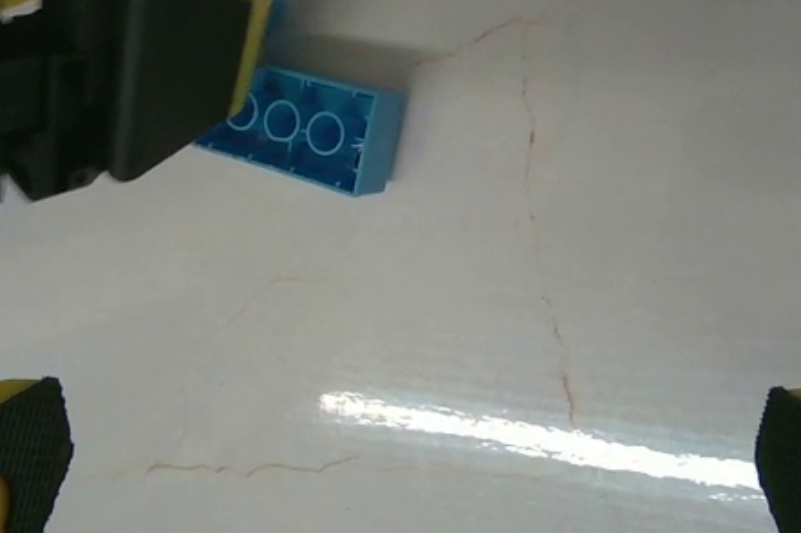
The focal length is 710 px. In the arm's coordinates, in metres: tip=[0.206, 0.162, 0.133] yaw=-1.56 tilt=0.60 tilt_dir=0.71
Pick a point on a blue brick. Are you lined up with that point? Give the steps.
Blue brick: pixel (317, 129)
Going straight down, the gripper lands at: (581, 273)
Gap right in the picture: about -0.076 m
Gap up in the picture: about 0.042 m
Picture right, in the arm's axes = (cos(yaw), sin(yaw)) = (cos(-1.56), sin(-1.56)) = (0.011, -1.000)
Picture up, in the arm's axes = (-sin(yaw), cos(yaw)) = (1.000, 0.011)
Move = gap right * picture right + gap up * picture up = -0.076 * (0.011, -1.000) + 0.042 * (1.000, 0.011) = (0.041, 0.076) m
Target = tip + move = (0.206, 0.162) + (0.041, 0.076) = (0.247, 0.238) m
Distance to move = sqrt(0.041^2 + 0.076^2) = 0.086 m
Lined up (within 0.02 m)? 0.086 >= 0.02, so no
